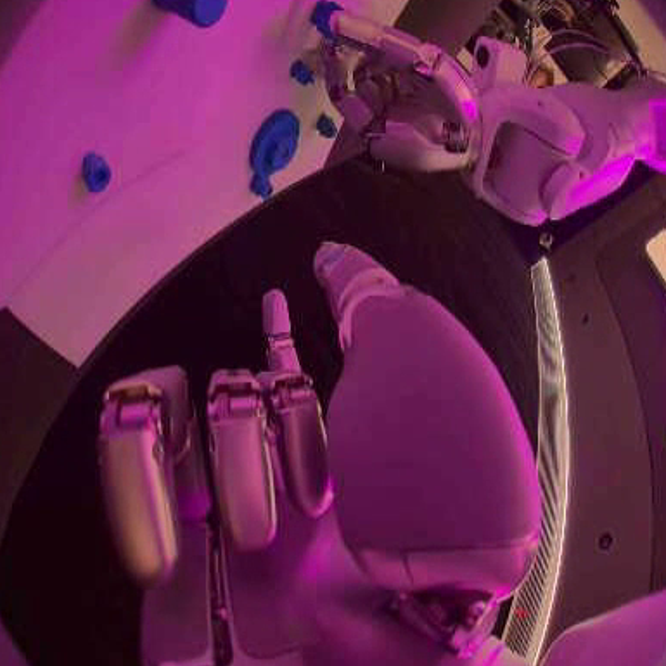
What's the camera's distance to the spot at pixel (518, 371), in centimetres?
110.4 cm
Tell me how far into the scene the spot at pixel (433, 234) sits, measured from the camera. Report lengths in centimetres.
107.7 cm
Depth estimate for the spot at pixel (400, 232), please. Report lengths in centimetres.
95.6 cm
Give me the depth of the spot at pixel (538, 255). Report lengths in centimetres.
181.4 cm
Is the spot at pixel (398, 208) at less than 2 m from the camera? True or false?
true
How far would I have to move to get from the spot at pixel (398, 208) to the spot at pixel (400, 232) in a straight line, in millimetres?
131 mm
